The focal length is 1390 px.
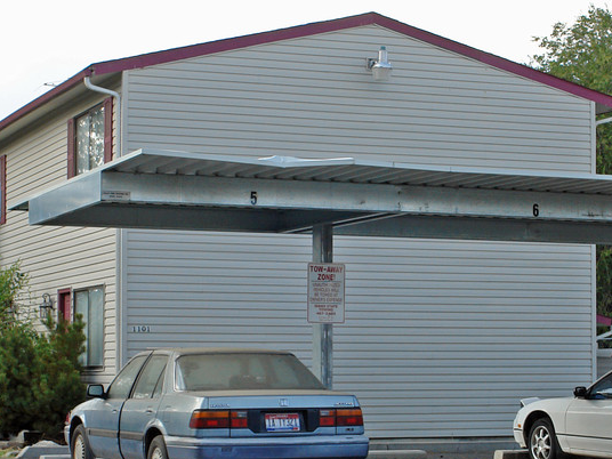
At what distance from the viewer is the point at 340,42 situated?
22529 mm

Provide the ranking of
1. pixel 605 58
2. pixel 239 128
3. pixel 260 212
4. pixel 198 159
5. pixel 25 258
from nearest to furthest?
pixel 198 159 → pixel 260 212 → pixel 239 128 → pixel 25 258 → pixel 605 58

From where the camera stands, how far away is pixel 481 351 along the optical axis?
22.5 meters

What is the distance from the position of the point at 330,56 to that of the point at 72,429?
28.5ft

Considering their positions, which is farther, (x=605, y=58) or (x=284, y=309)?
(x=605, y=58)

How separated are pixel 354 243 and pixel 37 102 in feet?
19.0

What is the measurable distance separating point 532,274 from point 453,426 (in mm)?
2856

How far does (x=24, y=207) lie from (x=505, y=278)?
361 inches

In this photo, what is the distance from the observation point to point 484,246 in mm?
22781

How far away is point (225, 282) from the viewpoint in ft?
70.7

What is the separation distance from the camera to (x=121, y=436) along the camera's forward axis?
1442 cm

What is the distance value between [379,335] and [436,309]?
1.08m

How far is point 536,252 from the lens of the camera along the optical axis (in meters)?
22.9

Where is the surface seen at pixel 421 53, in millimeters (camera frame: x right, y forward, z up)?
(1903, 22861, 2904)

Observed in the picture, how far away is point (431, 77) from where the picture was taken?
2284 centimetres

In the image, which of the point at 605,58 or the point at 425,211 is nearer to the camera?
the point at 425,211

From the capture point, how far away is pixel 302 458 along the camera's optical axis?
12995mm

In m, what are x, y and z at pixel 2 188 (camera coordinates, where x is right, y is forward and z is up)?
(-5.82, 27.79, 0.78)

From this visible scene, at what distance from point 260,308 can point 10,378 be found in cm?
380

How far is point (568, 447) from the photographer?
1621 centimetres

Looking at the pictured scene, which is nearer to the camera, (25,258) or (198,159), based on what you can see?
(198,159)

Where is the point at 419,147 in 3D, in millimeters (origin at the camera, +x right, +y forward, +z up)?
(1845, 22612, 1331)

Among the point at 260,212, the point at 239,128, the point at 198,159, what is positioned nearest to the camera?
the point at 198,159
